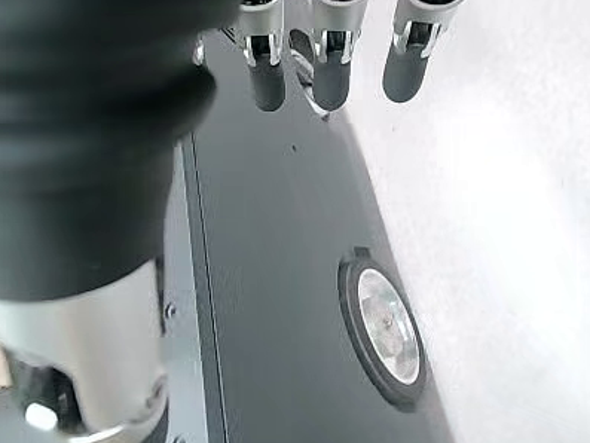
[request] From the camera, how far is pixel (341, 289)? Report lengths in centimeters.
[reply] 52.9 cm
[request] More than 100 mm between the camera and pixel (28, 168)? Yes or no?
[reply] No
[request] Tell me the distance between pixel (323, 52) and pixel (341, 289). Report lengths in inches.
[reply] 14.9 in
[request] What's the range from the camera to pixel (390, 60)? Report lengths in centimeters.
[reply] 17.2 cm
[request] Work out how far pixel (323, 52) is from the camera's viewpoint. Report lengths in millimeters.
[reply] 179 mm
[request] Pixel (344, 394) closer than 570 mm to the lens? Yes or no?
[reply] Yes
